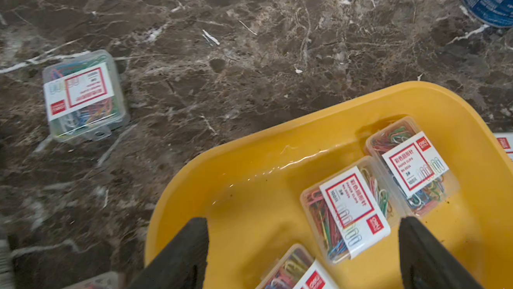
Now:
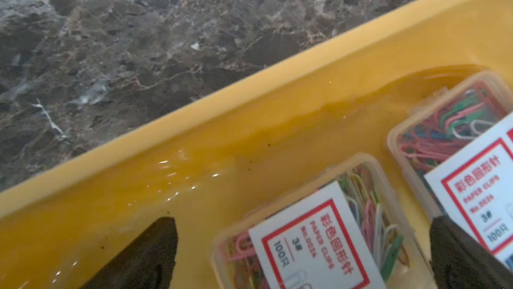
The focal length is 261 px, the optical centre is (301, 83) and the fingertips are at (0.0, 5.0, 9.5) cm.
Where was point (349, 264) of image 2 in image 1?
[364, 201]
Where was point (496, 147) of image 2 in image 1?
[411, 146]
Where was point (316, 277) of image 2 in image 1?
[350, 207]
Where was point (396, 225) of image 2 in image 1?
[384, 189]
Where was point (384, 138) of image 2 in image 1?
[365, 141]
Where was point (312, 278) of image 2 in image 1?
[348, 207]
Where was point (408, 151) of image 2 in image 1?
[375, 148]
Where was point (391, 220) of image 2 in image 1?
[381, 187]
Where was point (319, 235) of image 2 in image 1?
[350, 188]
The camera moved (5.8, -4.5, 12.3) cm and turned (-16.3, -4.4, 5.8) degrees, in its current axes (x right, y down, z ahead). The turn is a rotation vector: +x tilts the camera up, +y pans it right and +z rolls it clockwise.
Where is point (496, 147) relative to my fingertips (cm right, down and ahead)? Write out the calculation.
Same point in image 1: (411, 146)
Lens distortion: small
Without the rotation = (411, 146) rotated by (16.3, 4.4, -5.8) degrees = (435, 59)
Parallax in y = 59 - 147 = -88 px
Pixels from centre = 59 - 83 = -24 px
Depth = (focal length * move down - pixels from centre * move ahead) / parallax = (261 * (-4.5) - (-24) * 12.3) / (-88) = (-1174.5 - (-295.2)) / (-88) = -879.3 / (-88) = 10.0 cm
Right of the camera: about 7.4 cm
Down from the camera: about 2.2 cm
From the fingertips = (right, down, depth) - fingertips = (7.4, 2.2, 10.0) - (0.0, 5.0, 9.5) = (7.4, -2.8, 0.5) cm
Between the fingers? no
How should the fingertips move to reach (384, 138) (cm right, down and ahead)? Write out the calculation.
Same point in image 1: (365, 141)
Lens distortion: small, but non-square pixels can throw off triangulation
Estimated depth: about 12.2 cm
Right of the camera: about 3.9 cm
Down from the camera: about 2.4 cm
From the fingertips = (right, down, depth) - fingertips = (3.9, 2.4, 12.2) - (0.0, 5.0, 9.5) = (3.9, -2.6, 2.7) cm
Between the fingers? no
